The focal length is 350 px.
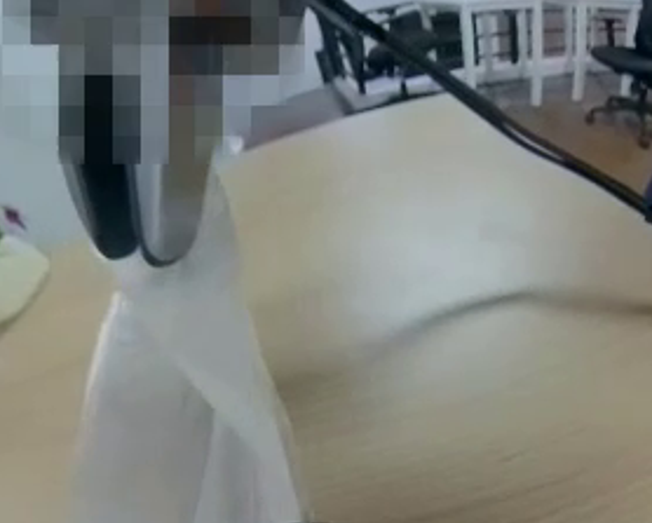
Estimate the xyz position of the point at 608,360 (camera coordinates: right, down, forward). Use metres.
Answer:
(0.130, 0.038, 0.134)

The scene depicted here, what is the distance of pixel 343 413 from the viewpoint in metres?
0.151

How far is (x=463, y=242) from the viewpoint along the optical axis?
22.1 cm

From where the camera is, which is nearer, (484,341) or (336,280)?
(484,341)

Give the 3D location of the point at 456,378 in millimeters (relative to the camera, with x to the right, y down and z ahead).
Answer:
(60, 51, 149)

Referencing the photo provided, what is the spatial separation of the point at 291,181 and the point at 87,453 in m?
0.293

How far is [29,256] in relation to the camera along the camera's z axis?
37.5 centimetres

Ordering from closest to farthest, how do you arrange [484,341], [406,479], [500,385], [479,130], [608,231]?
[406,479] < [500,385] < [484,341] < [608,231] < [479,130]

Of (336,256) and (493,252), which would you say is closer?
(493,252)

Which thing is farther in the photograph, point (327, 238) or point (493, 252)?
point (327, 238)

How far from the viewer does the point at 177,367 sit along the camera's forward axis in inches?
7.95

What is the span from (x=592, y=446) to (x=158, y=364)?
0.784 ft

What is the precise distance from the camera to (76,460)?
165 millimetres

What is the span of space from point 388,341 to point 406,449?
0.193 ft

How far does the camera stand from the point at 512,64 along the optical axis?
2652 mm

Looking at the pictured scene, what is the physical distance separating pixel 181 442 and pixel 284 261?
0.465 feet

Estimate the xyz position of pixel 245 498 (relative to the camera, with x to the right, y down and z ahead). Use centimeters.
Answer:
(-3.5, 10.0, 12.7)

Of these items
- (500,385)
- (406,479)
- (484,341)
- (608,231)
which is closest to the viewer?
(406,479)

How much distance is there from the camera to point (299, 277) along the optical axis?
0.237 meters

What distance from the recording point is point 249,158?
450 millimetres

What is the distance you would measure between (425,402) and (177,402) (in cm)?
13.8

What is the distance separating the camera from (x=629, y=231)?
0.629 feet
